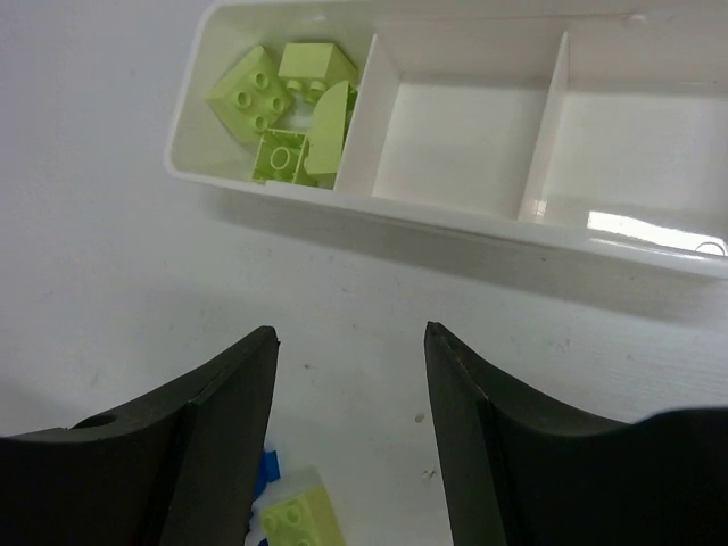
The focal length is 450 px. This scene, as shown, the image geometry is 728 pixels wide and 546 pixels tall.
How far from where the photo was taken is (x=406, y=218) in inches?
6.80

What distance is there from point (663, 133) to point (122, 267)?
34.4 centimetres

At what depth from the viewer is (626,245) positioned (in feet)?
0.46

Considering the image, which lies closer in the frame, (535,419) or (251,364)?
(535,419)

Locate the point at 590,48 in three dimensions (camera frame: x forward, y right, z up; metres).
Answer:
(0.182, 0.092, 0.093)

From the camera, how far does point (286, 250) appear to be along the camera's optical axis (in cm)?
27.1

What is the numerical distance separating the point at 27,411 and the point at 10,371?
0.140 feet

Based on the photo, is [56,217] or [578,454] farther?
[56,217]

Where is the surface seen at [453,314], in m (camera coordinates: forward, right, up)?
(0.224, 0.043, -0.019)

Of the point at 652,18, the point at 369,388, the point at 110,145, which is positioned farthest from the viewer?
the point at 110,145

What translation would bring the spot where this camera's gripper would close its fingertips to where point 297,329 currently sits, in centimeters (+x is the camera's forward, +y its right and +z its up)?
(11.2, -3.5, -1.2)

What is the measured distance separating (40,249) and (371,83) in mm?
332

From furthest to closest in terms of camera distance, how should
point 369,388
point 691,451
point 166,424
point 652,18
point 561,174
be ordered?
point 369,388 > point 561,174 > point 652,18 > point 166,424 > point 691,451

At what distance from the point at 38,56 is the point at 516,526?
0.54 meters

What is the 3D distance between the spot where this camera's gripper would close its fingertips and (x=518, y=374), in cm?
10.0

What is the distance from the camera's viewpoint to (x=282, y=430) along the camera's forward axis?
0.26m

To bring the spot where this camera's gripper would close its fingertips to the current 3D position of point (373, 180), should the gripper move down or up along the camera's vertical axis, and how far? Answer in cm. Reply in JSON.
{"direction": "up", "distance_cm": 7.1}

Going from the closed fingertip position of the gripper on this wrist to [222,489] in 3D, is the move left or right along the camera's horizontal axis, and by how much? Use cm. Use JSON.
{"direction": "left", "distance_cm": 2.5}

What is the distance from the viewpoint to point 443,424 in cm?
11.6

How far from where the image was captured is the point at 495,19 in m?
0.18

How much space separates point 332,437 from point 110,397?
18.3 centimetres

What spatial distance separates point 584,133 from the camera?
0.668 feet

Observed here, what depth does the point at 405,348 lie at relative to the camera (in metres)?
0.23

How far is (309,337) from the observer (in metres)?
0.26

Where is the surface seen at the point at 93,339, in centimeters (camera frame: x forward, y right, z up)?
(33.6, -20.6, -4.8)

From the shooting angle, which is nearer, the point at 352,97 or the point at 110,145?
the point at 352,97

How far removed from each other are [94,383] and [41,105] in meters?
0.27
